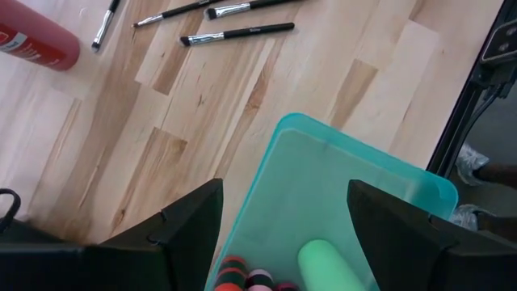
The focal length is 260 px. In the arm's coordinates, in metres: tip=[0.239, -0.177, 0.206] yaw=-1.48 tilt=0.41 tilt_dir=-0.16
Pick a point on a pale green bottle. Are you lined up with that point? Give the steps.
Pale green bottle: pixel (323, 265)
Where the gripper would land: (251, 172)
Offset right in the picture ≈ 0.066 m
Offset up in the picture ≈ -0.087 m
Picture right, in the arm's axes = (cos(yaw), sin(yaw)) = (cos(-1.48), sin(-1.48)) = (0.091, -0.996)
Picture up, in the arm's axes = (-sin(yaw), cos(yaw)) = (0.996, 0.091)
Move = offset right × picture right + offset up × picture up = 0.066 × (0.091, -0.996) + (-0.087) × (0.996, 0.091) = (-0.081, -0.074) m
New position = tip + move = (0.239, -0.177) + (-0.081, -0.074) = (0.158, -0.251) m
Distance to move = √((-0.081)² + (-0.074)²) = 0.110 m
Lined up (within 0.02 m)? 0.110 ≥ 0.02, so no
